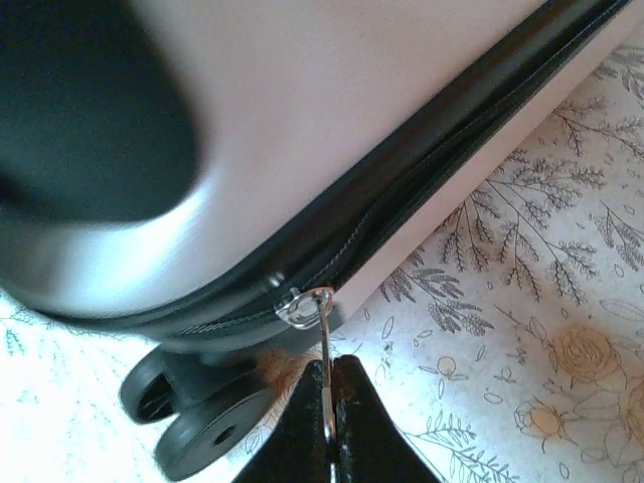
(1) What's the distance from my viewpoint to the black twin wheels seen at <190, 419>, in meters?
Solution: 0.162 meters
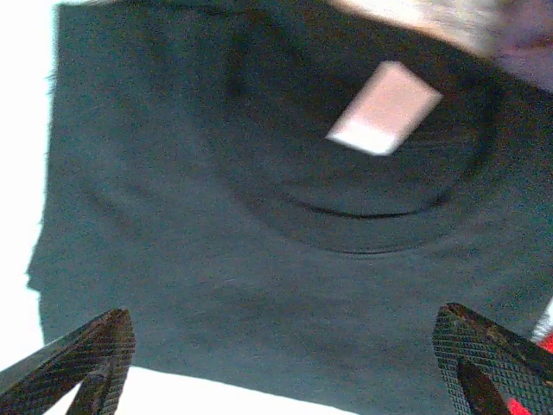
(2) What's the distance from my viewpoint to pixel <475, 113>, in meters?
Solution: 0.190 meters
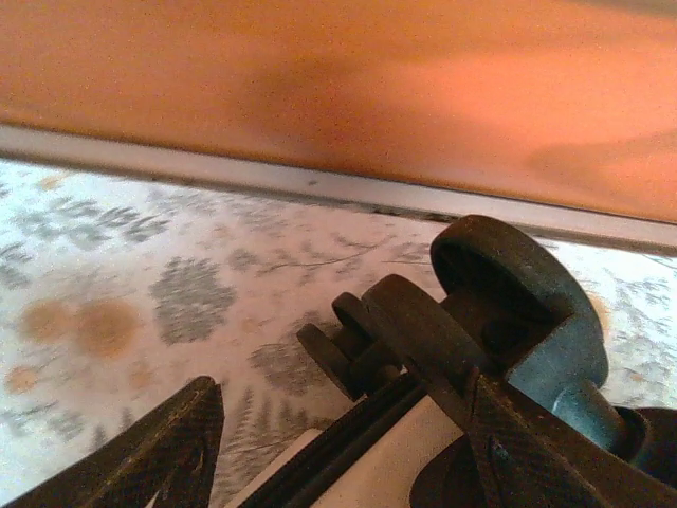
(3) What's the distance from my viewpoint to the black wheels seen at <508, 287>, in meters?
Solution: 0.102 meters
